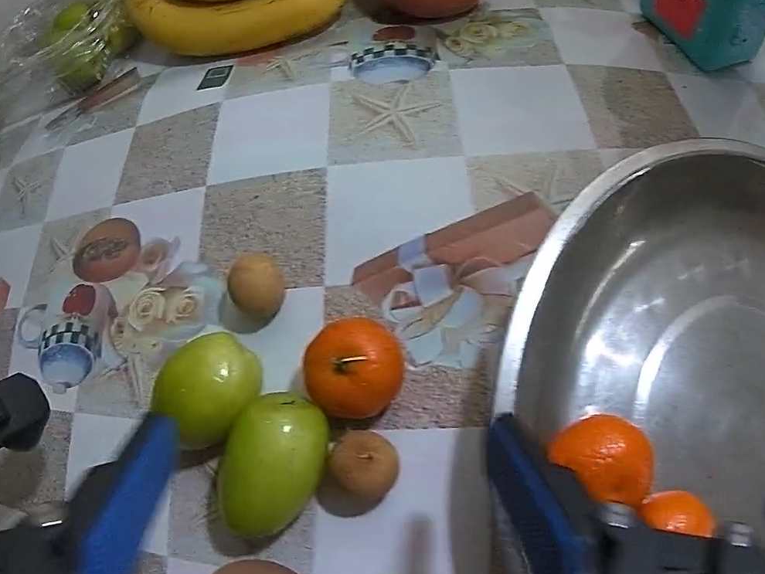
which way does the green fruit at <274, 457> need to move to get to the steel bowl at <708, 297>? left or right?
right
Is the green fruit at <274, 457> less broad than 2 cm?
nope
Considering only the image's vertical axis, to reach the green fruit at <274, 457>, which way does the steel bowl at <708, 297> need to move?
down
